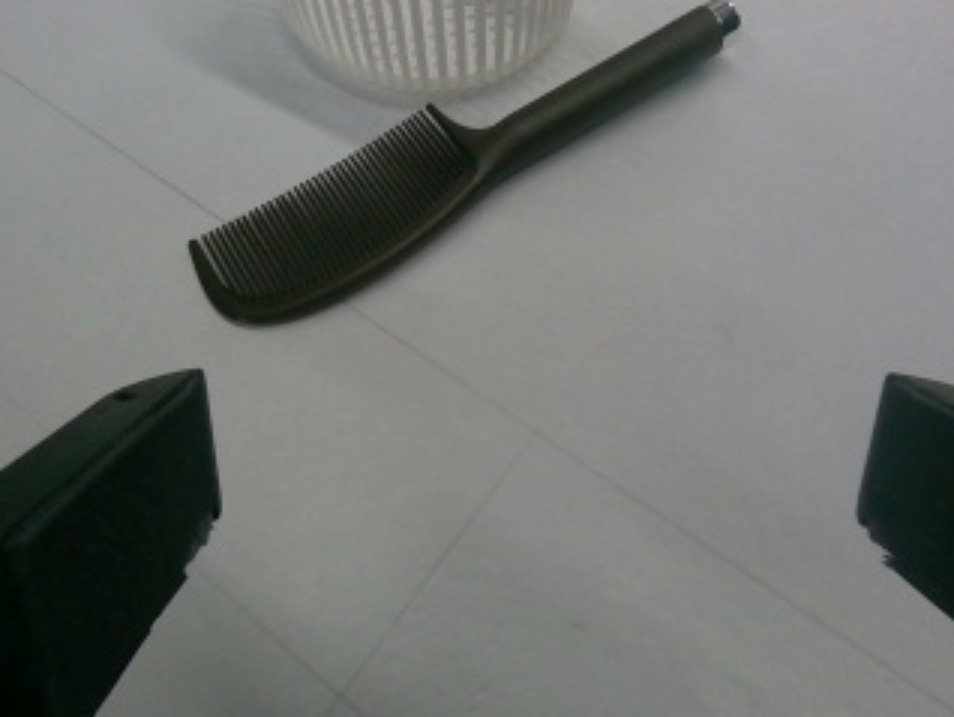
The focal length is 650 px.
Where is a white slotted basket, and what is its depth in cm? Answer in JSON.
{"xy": [418, 46], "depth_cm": 23.2}
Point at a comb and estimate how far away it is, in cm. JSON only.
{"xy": [283, 262], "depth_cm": 22.7}
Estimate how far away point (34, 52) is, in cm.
28.0
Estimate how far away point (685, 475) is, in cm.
19.5
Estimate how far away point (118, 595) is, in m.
0.068
